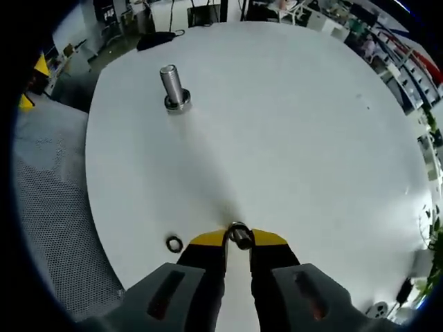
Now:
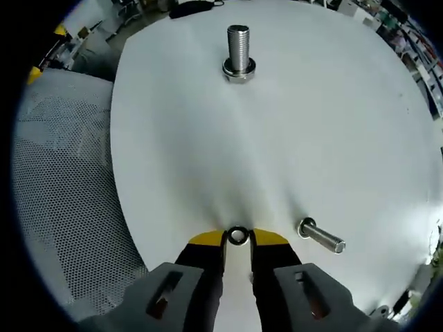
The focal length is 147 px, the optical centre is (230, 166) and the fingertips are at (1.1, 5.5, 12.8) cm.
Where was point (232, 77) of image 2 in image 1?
[172, 110]
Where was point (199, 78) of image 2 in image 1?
[149, 112]
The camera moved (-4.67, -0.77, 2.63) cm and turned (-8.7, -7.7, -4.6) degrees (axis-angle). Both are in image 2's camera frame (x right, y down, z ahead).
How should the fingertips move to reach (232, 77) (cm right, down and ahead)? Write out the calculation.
Match in image 1: (172, 110)
Lens distortion: too large to triangulate
Estimated depth ≈ 13.6 cm
Right of the camera ≈ 0.2 cm
Down from the camera ≈ -9.6 cm
Offset = (right, down, depth) - fingertips = (0.2, -9.6, 13.6) - (1.1, 5.5, 12.8) = (-0.9, -15.1, 0.8) cm
Would the fingertips close on that exact spot? no
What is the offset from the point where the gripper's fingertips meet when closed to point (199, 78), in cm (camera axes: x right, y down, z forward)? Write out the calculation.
Match in image 1: (149, 112)
Lens distortion: too large to triangulate
Estimated depth ≈ 14.9 cm
Right of the camera ≈ -3.8 cm
Down from the camera ≈ -10.5 cm
Offset = (right, down, depth) - fingertips = (-3.8, -10.5, 14.9) - (1.1, 5.5, 12.8) = (-4.9, -16.0, 2.1) cm
Would the fingertips close on that exact spot? no
